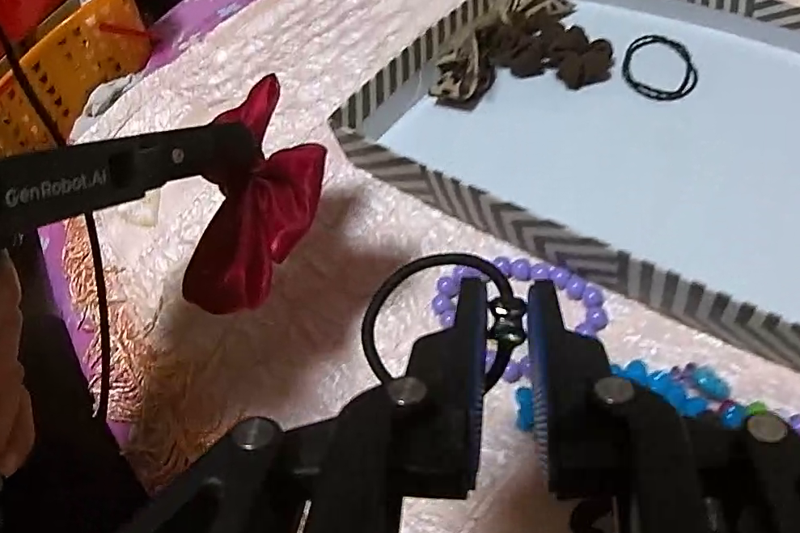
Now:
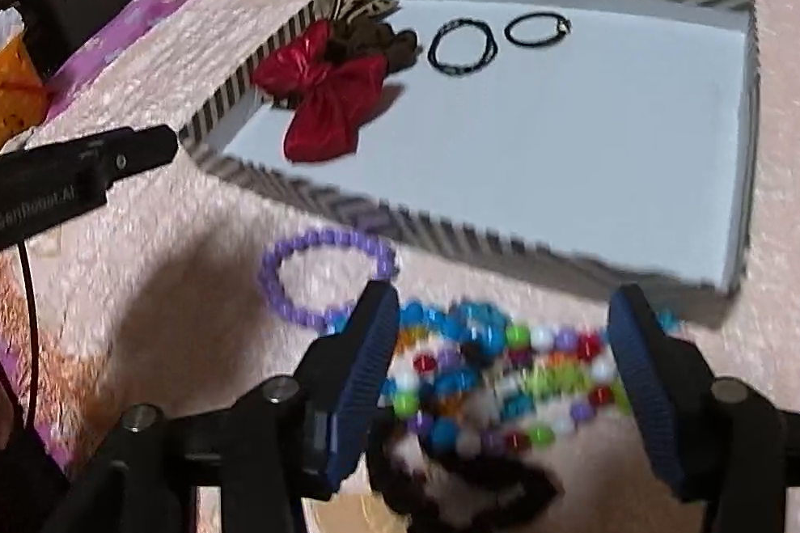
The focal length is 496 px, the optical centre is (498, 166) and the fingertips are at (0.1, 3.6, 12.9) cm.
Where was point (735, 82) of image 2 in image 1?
out of view
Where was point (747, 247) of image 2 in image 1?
out of view
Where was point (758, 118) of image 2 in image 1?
out of view
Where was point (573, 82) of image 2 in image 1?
[766, 124]
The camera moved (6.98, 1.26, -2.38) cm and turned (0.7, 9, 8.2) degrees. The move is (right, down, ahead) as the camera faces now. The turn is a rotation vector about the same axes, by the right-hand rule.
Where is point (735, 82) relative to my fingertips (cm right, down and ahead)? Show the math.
In image 1: out of view, so can't triangulate
Depth ≈ 27.4 cm
Right of the camera ≈ 14.4 cm
Down from the camera ≈ -5.1 cm
From the fingertips = (right, down, depth) − fingertips = (14.4, -5.1, 27.4) − (0.1, 3.6, 12.9) = (14.3, -8.7, 14.5) cm
Between the fingers? no
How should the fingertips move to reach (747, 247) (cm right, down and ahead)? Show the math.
In image 1: out of view, so can't triangulate
Depth ≈ 16.4 cm
Right of the camera ≈ 9.1 cm
Down from the camera ≈ 3.0 cm
From the fingertips = (right, down, depth) − fingertips = (9.1, 3.0, 16.4) − (0.1, 3.6, 12.9) = (9.0, -0.6, 3.5) cm
Between the fingers? no
